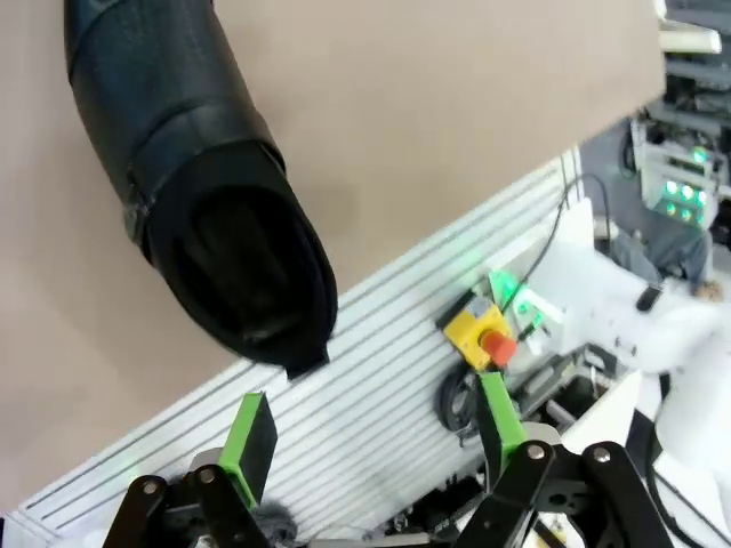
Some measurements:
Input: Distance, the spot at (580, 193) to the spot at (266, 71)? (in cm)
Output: 57.2 cm
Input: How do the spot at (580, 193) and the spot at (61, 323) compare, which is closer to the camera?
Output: The spot at (61, 323)
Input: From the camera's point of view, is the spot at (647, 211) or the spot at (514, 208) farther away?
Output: The spot at (647, 211)
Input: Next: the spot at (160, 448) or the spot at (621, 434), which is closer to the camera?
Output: The spot at (160, 448)
